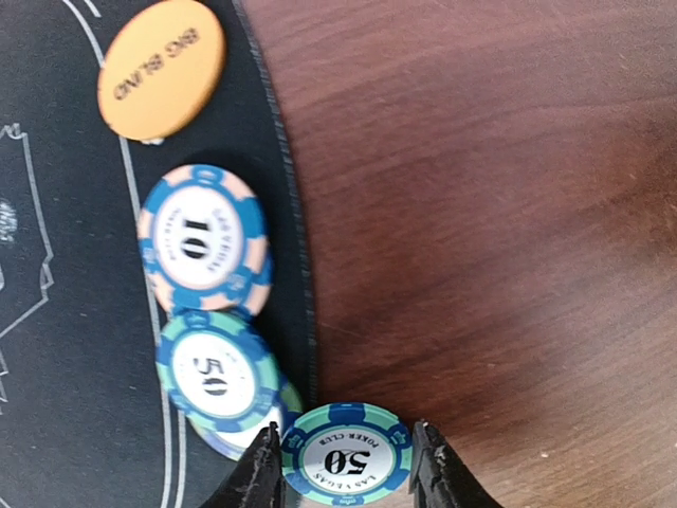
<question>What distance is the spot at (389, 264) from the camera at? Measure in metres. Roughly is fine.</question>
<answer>0.09 metres.</answer>
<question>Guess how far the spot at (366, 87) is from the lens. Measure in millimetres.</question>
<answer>The depth is 90 millimetres.</answer>
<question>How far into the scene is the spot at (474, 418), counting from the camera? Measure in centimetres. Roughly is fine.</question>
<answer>9 centimetres from the camera.</answer>
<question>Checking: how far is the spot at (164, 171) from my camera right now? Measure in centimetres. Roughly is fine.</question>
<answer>10 centimetres from the camera.</answer>
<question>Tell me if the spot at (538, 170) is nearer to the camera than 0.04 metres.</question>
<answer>No</answer>
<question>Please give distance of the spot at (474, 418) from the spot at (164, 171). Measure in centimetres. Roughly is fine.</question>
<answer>I'd say 12 centimetres.</answer>
